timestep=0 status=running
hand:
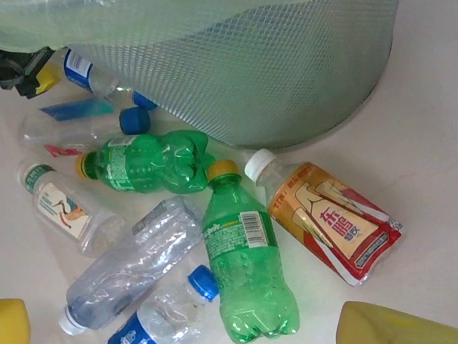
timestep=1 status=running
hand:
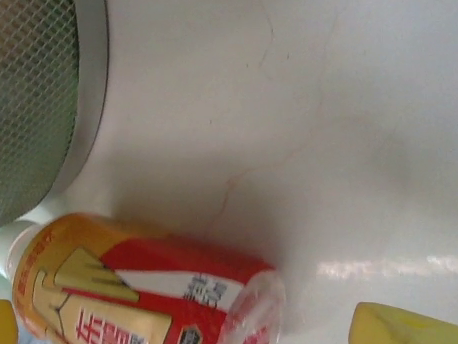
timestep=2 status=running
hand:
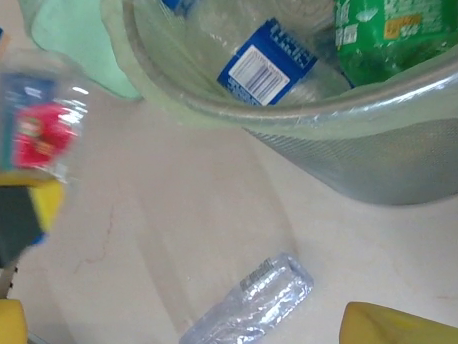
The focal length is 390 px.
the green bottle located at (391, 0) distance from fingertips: 0.193 metres
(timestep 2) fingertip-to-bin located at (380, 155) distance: 0.201 metres
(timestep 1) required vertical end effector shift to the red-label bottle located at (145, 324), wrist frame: Down by 0.019 metres
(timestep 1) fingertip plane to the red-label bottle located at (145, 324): 0.016 metres
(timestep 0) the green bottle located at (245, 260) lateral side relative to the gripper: Right
